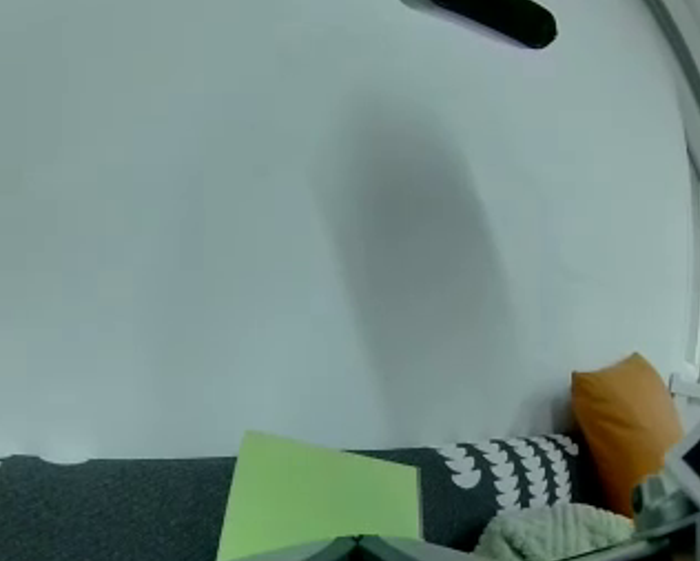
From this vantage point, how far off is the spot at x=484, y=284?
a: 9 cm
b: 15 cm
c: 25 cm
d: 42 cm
d
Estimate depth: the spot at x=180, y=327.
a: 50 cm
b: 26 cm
b
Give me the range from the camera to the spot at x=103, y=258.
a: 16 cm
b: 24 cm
b
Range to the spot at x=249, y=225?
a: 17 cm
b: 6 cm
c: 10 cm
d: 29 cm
d
